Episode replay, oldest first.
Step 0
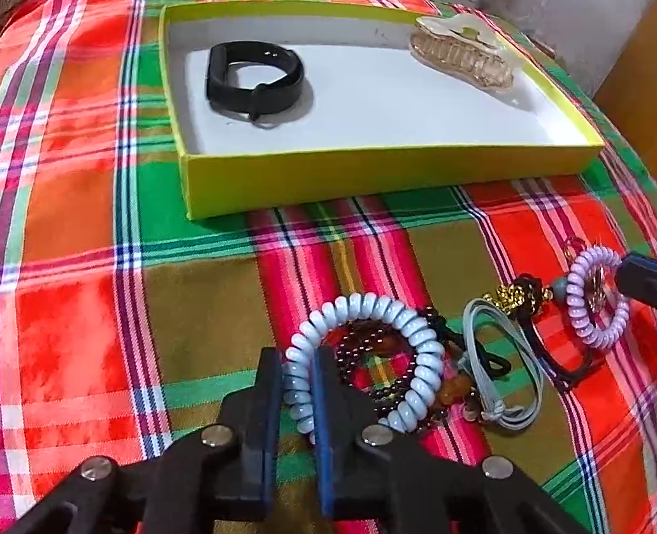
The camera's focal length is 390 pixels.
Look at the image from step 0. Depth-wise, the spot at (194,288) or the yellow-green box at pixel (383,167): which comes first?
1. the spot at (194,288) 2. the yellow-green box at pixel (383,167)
1. the spot at (194,288)
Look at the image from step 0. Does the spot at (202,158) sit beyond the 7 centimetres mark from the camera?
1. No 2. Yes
2. Yes
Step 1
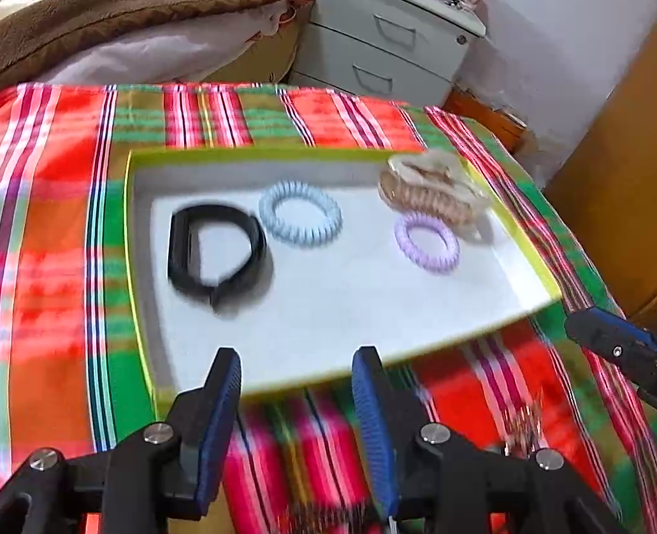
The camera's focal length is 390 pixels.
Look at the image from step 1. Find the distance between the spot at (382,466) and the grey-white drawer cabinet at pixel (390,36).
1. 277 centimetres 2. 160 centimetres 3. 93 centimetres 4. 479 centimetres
3. 93 centimetres
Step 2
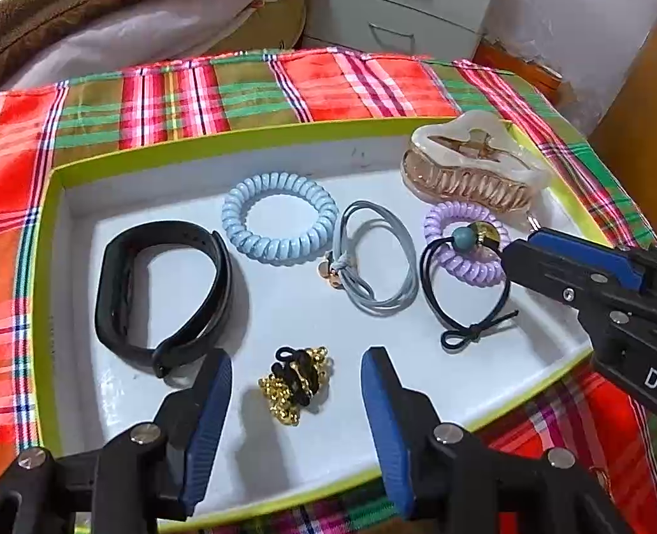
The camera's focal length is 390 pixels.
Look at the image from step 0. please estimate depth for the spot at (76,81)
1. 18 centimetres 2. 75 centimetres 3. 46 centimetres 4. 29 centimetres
1. 18 centimetres
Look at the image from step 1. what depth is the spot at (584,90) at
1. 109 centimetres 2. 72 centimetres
1. 109 centimetres
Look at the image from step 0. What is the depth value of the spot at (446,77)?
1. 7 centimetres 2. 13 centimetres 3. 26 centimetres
3. 26 centimetres
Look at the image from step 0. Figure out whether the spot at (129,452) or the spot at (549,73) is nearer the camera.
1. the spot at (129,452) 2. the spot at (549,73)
1. the spot at (129,452)
